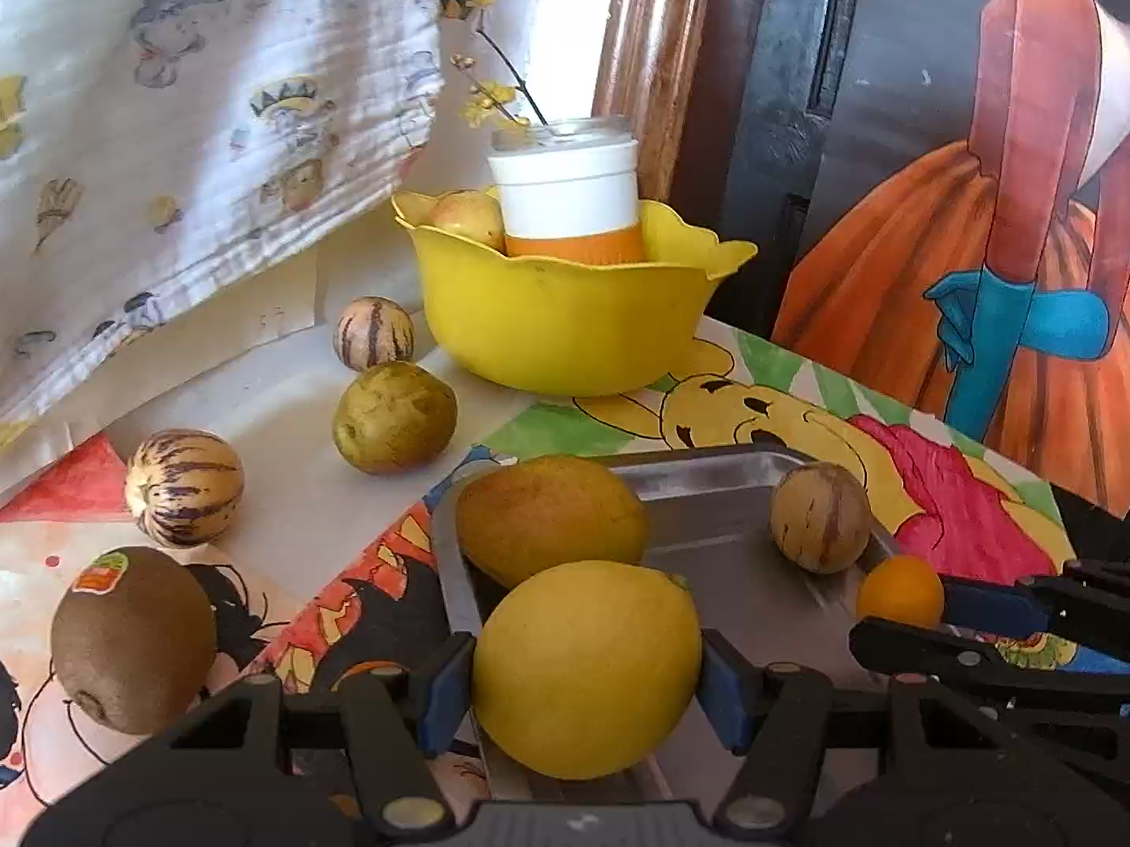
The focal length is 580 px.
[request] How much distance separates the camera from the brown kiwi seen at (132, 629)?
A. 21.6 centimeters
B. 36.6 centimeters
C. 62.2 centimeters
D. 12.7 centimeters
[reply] D.
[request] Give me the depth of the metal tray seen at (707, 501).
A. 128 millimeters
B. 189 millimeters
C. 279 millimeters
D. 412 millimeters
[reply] C.
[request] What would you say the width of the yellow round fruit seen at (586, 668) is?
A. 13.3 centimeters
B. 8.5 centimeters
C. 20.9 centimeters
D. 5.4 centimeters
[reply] D.
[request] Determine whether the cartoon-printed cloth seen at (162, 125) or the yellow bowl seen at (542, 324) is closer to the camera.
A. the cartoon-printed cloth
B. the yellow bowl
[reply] A.
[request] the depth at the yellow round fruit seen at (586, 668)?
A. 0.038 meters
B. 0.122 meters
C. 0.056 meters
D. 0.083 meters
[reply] B.
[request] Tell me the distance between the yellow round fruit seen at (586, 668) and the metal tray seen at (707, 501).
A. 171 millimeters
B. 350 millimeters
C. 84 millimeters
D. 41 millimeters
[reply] A.
